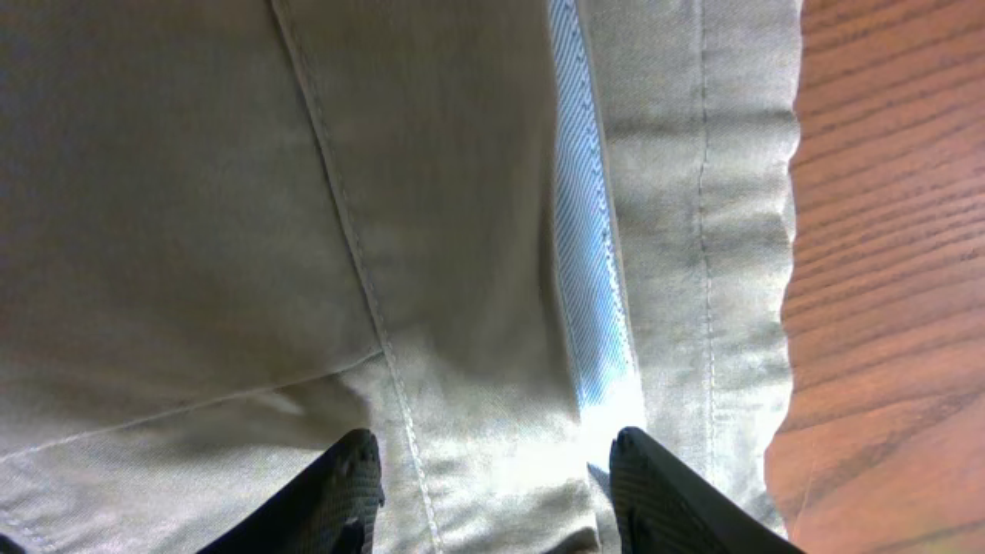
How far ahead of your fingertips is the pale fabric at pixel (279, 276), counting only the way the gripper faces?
0.4in
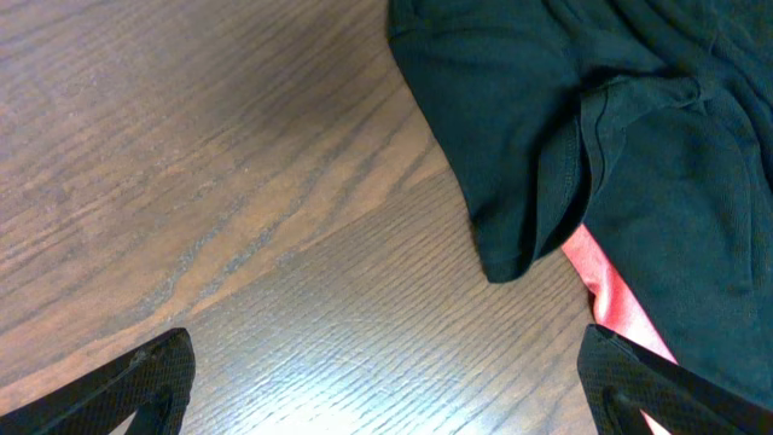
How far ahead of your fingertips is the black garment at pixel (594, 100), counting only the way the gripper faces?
6.8in
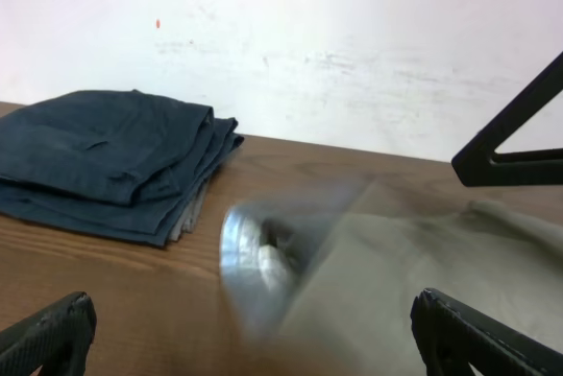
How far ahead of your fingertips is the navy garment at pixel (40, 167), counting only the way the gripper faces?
9.8in
